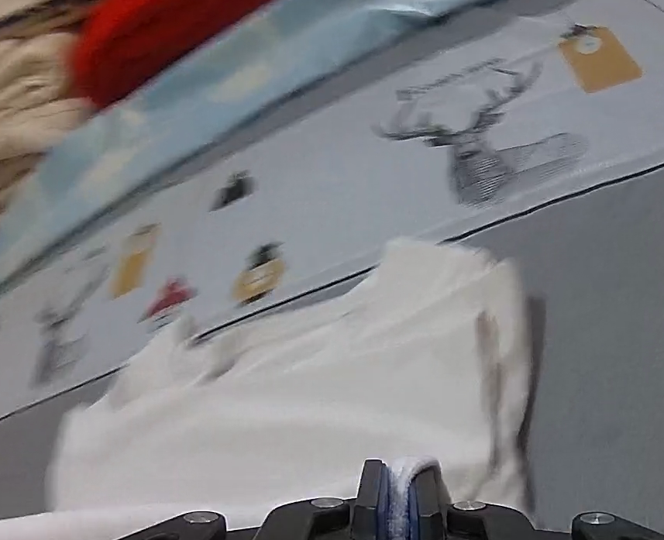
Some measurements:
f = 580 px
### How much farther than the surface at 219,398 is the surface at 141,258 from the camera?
~12.2 inches

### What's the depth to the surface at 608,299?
~13.9 inches

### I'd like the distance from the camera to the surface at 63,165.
~41.3 inches

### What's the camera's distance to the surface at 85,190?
~38.5 inches

